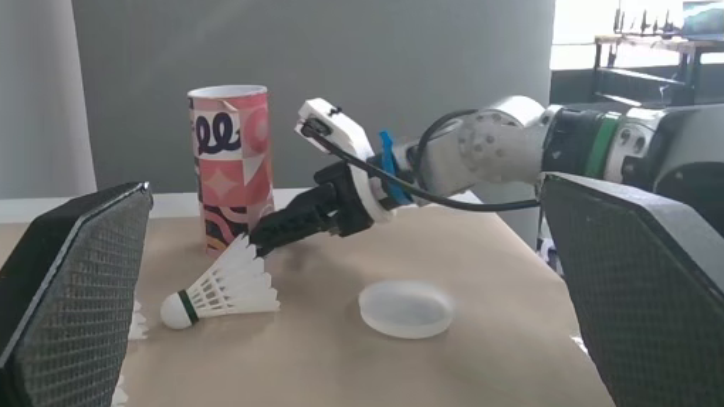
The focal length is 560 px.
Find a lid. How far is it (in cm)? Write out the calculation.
Location: (406, 311)
Endpoints: (359, 310), (453, 310)
Size in the image = 453 − 359 = 94 px
True size ≈ 6.8 cm
Depth = focal length × true size / size in the image = 560 × 6.8 / 94 = 40.5 cm
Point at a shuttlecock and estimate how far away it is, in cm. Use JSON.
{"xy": [223, 288], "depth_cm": 40.1}
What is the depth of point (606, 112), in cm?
35.7
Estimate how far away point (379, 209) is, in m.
0.437
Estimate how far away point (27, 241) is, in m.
0.071
